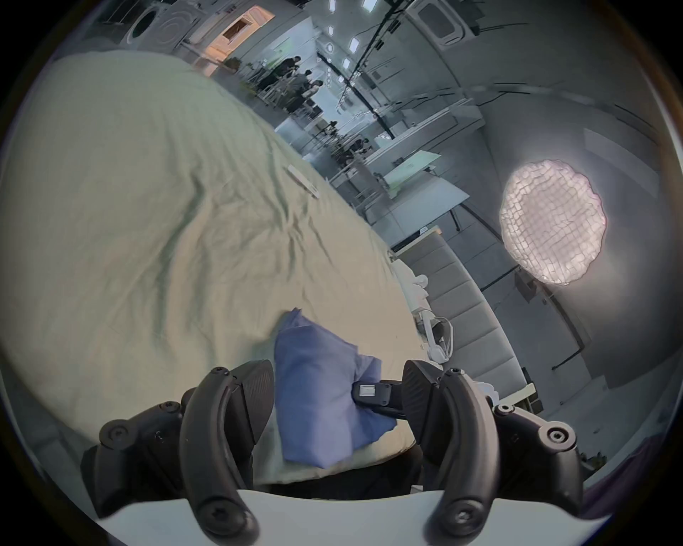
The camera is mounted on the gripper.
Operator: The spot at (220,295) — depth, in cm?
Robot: about 17.1 cm
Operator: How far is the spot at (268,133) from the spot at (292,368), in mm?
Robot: about 847 mm
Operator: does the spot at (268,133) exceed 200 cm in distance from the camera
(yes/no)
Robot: no
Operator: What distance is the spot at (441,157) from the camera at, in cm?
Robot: about 306.2 cm
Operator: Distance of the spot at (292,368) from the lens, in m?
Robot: about 0.153 m
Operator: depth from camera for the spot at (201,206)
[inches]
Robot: about 9.0 in
